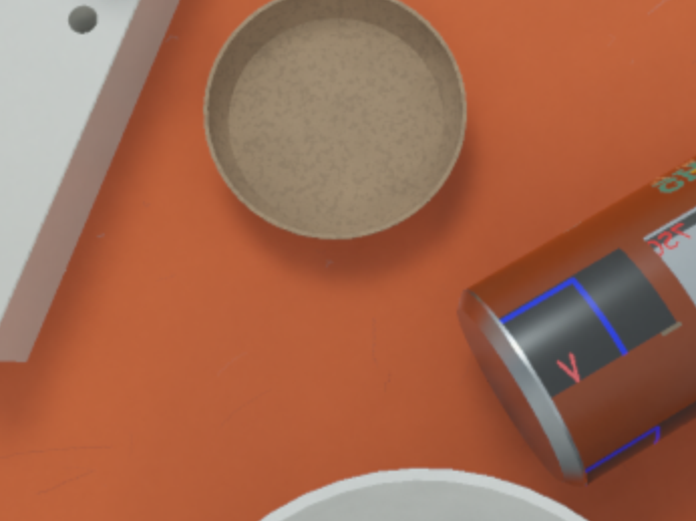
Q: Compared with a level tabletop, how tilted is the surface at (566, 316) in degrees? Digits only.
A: 22
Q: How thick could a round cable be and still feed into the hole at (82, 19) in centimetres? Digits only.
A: 1.0
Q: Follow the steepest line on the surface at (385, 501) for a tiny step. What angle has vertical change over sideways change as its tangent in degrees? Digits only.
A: 64
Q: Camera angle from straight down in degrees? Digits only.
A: 7
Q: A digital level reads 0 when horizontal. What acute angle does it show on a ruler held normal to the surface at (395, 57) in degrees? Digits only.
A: 90
